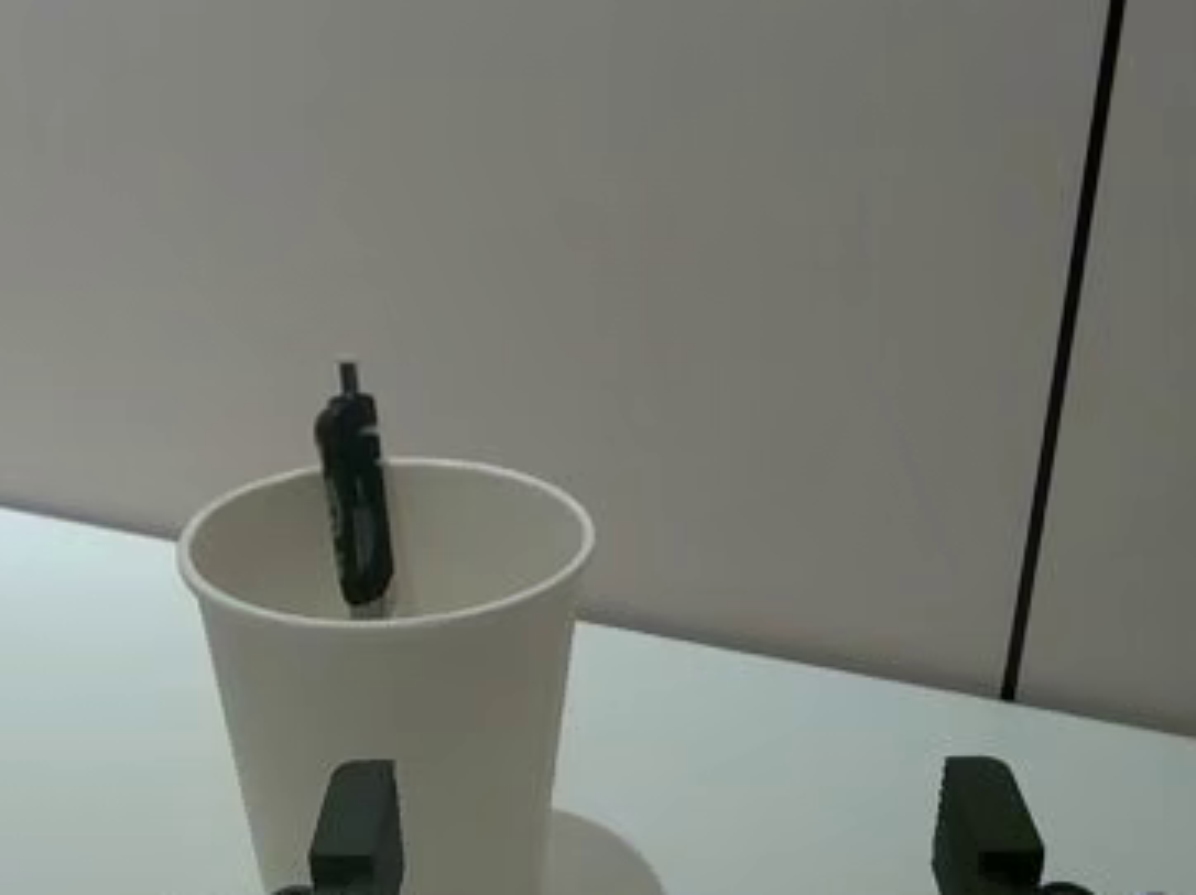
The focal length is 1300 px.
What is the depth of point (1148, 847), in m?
0.363
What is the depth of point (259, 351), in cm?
49.8
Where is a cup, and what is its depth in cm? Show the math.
Pixel: (444, 688)
Endpoints: (240, 780), (562, 693)
Apparent size = √((562 − 240)² + (780 − 693)²) = 334 px
Actual size ≈ 7.0 cm
Distance = focal length × actual size ÷ apparent size = 1300 × 7.0 ÷ 334 = 27.2 cm
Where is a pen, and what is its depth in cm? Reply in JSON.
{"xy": [351, 454], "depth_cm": 30.6}
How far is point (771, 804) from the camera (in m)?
0.380
